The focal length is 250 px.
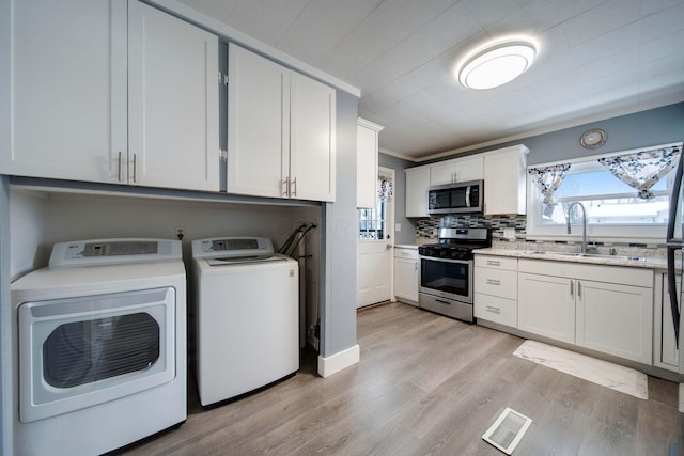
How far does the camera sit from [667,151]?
7.60 feet

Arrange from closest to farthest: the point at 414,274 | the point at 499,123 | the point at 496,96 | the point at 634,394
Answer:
the point at 634,394 → the point at 496,96 → the point at 499,123 → the point at 414,274

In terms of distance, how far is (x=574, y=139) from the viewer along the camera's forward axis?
2859 millimetres

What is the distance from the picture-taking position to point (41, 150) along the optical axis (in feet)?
3.43

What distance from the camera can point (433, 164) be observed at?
3840 millimetres

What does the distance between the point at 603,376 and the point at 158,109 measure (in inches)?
140

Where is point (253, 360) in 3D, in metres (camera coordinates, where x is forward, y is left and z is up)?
(1.70, 0.60, -0.90)

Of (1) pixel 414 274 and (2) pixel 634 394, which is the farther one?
(1) pixel 414 274

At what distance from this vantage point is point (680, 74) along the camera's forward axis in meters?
1.95

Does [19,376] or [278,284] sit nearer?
[19,376]

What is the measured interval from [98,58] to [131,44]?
0.16m

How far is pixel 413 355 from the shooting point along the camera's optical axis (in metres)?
2.29

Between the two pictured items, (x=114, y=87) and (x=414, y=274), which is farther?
(x=414, y=274)

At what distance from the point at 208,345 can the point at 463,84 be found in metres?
2.70

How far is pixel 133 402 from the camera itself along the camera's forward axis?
1.29 meters

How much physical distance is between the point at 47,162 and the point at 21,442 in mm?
1209

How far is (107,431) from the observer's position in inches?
48.4

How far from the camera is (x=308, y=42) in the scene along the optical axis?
5.42 feet

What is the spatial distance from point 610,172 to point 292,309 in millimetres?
3520

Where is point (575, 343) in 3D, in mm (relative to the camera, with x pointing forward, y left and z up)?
(2318, -2164, -1070)

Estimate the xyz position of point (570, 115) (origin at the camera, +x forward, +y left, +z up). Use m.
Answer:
(2.70, -2.47, 1.21)

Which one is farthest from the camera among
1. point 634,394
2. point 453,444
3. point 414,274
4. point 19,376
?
point 414,274

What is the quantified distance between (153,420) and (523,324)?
3199 mm
